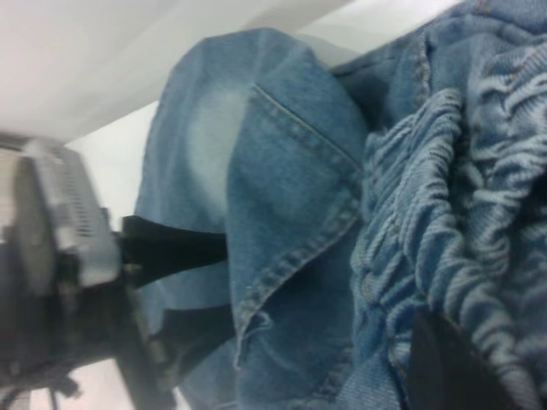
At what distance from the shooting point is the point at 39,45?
0.569 meters

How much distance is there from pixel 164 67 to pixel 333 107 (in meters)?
0.378

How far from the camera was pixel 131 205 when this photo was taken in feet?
1.934

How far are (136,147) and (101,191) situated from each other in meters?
0.116

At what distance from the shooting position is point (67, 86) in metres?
0.688

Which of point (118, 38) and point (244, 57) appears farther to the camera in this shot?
point (118, 38)

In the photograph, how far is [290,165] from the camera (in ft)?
0.880

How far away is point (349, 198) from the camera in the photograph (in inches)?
10.55

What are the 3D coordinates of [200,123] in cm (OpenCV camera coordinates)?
(-4.9, -6.2, 36.9)

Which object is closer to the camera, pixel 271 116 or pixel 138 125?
pixel 271 116

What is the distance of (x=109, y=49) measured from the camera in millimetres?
563

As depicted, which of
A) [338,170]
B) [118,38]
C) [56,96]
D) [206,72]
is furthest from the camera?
[56,96]

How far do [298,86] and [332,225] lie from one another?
0.243 ft

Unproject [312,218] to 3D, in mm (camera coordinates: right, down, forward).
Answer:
(23, 4, 273)

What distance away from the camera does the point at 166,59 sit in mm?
573

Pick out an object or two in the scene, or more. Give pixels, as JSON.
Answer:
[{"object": "ruched waistband", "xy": [444, 214]}]

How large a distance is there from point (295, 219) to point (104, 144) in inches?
18.26

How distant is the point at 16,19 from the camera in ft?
1.676
